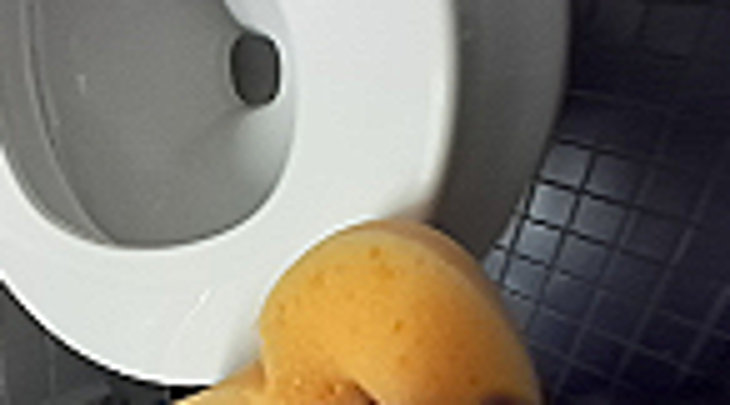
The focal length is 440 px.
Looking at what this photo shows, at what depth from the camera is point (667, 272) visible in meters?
0.475

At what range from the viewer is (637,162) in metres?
0.465

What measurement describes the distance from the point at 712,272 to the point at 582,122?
0.201 metres

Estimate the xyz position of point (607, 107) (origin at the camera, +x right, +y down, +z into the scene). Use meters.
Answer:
(0.259, -0.102, 0.468)

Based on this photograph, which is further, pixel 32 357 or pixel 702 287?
pixel 32 357

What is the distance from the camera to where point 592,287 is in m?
0.519

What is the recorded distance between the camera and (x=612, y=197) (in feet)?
1.595

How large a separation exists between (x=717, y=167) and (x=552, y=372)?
0.307 m

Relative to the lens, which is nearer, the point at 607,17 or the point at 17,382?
the point at 607,17

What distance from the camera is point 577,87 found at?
0.478m

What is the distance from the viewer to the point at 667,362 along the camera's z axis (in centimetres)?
49.5

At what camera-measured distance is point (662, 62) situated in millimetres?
433

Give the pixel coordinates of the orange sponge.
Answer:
(387, 332)

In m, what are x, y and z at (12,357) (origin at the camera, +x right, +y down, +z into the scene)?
(-0.630, 0.277, 0.770)

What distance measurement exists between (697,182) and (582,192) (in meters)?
0.105

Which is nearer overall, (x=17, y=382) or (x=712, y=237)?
(x=712, y=237)

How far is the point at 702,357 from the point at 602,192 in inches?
8.01

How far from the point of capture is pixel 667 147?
0.448 m
